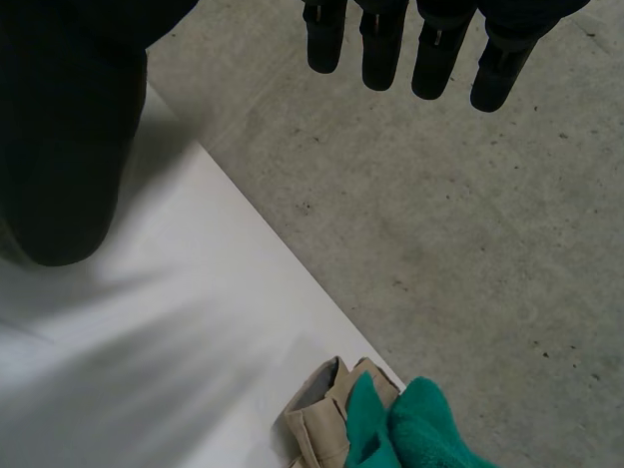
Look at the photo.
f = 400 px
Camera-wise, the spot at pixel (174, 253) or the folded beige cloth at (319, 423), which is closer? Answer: The folded beige cloth at (319, 423).
